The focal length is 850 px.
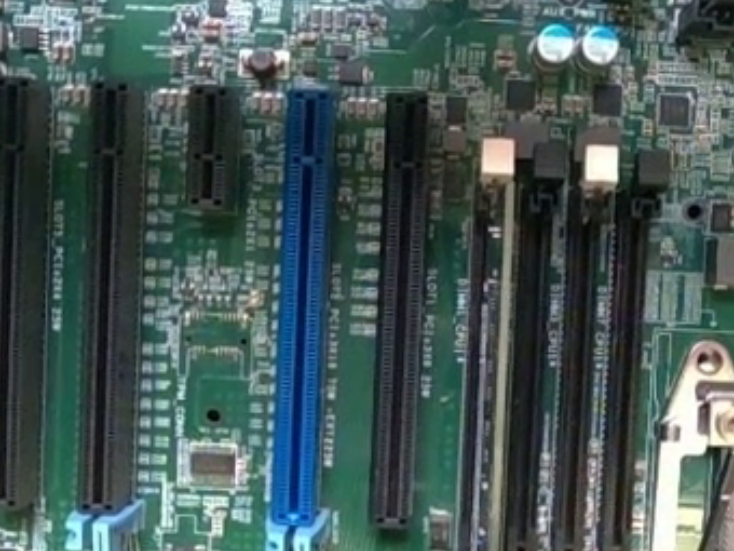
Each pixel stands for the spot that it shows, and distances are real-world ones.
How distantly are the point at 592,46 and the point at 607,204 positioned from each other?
33 mm

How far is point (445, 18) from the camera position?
0.184 m

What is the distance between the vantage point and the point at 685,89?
18.1cm

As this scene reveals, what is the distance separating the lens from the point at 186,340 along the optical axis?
187mm

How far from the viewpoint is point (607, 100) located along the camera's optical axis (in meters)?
0.182

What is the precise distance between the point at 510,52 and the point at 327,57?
1.56 inches

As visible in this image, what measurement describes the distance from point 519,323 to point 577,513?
0.142 ft

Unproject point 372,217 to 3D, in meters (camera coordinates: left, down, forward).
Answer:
(-0.001, -0.013, 0.185)

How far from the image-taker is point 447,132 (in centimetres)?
18.4

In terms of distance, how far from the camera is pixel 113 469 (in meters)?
0.183

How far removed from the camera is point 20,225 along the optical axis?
0.183 m

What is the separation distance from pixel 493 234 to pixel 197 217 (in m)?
0.064

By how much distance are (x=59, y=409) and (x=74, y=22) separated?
8.4 cm

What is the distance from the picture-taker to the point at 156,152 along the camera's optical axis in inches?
7.38

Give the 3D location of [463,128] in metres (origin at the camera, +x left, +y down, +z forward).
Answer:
(-0.021, -0.032, 0.184)

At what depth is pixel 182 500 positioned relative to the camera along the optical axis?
187 millimetres

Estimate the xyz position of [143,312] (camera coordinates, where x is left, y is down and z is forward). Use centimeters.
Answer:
(4.8, 0.8, 18.8)

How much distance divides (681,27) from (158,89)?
0.113 metres
